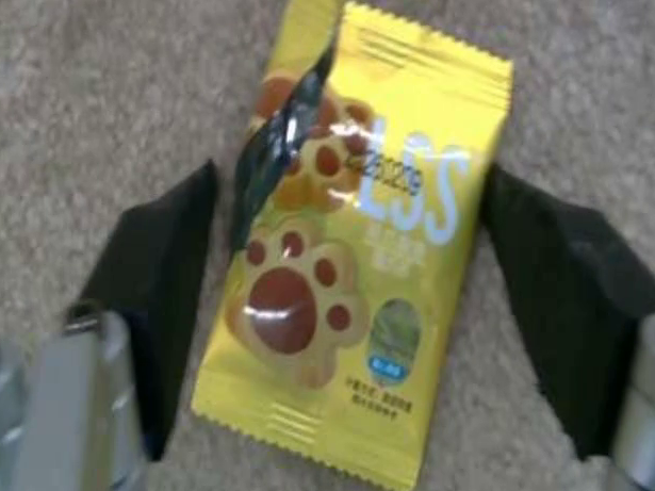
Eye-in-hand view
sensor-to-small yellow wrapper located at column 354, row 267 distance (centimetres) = 11.9
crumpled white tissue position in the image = crumpled white tissue not found
